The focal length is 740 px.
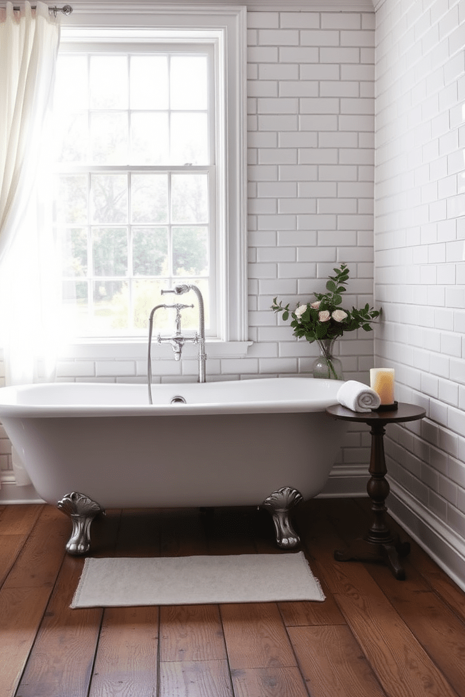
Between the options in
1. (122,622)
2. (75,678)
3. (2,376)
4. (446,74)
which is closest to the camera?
(75,678)

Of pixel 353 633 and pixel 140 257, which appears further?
pixel 140 257

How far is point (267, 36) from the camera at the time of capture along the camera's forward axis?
4.16 meters

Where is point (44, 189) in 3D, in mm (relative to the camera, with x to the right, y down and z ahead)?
(-1054, -890, 4105)

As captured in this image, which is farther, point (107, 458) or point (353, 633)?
point (107, 458)

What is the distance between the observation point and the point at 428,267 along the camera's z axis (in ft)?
11.3

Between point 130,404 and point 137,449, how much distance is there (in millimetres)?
690

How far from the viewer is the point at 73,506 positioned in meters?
3.34

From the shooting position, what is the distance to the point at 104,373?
420cm

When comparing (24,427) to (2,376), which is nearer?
(24,427)

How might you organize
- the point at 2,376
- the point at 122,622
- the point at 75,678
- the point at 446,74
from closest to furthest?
the point at 75,678 < the point at 122,622 < the point at 446,74 < the point at 2,376

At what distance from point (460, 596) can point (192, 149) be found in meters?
2.80

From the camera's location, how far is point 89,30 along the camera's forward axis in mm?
4122

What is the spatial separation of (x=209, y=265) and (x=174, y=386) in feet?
2.58

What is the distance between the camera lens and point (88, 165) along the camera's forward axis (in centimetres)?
426

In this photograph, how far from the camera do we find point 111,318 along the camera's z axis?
4328 mm

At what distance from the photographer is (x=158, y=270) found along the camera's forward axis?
4.33 meters

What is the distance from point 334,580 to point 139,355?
1.75m

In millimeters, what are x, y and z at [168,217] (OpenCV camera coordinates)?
(-376, -766, 4323)

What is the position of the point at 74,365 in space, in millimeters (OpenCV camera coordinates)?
(-901, 95, 4189)

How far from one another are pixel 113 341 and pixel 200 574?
163 cm

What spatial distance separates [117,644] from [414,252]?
7.38 ft

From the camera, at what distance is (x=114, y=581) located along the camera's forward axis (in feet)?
9.90
